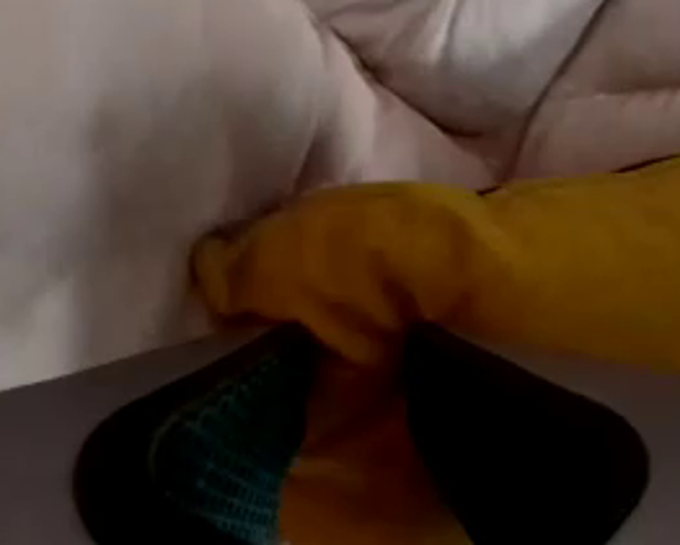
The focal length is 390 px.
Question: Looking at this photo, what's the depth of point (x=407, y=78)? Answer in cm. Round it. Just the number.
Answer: 20

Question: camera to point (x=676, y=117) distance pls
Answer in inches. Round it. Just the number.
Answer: 8

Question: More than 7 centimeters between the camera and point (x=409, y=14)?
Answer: Yes

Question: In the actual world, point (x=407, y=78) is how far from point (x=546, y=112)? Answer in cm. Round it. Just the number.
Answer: 11

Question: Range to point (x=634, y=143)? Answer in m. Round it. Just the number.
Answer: 0.22

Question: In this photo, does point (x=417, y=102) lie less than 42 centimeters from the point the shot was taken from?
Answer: Yes

